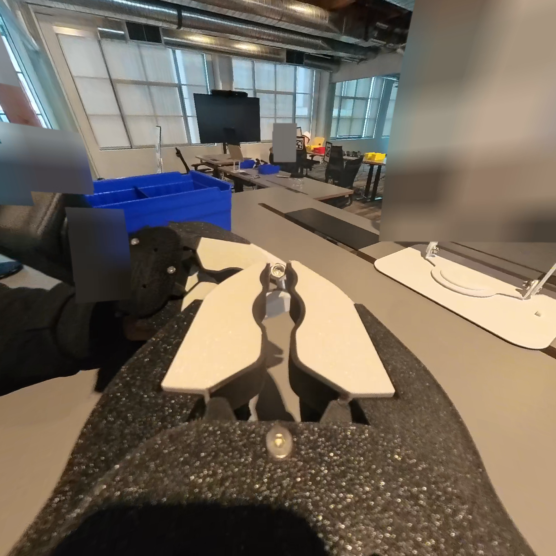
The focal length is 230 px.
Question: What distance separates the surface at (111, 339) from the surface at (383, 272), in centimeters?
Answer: 37.3 centimeters

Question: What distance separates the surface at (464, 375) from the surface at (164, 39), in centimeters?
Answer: 684.5 centimeters

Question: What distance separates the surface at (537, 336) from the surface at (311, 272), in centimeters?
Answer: 33.1 centimeters

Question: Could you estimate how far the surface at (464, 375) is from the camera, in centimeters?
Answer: 23.1 centimeters

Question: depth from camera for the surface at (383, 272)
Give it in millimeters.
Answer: 382 millimeters

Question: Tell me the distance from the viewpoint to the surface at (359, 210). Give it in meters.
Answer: 4.283 meters

